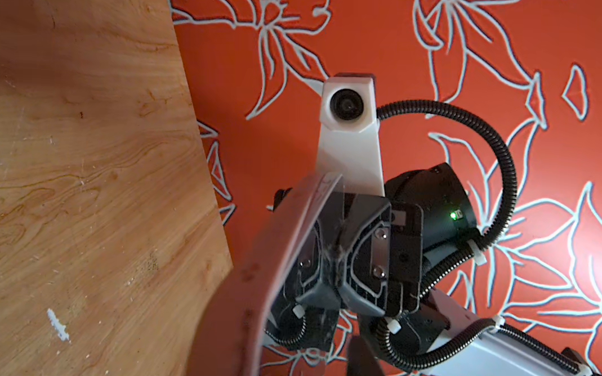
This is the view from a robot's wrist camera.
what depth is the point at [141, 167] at Approximately 41.2 cm
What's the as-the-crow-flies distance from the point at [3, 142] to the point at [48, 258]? Approximately 8.1 cm
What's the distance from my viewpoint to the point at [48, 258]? Approximately 26.8 cm
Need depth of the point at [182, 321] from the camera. Approximately 45.2 cm
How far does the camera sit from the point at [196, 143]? Approximately 58.7 cm
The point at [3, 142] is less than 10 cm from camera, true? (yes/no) No
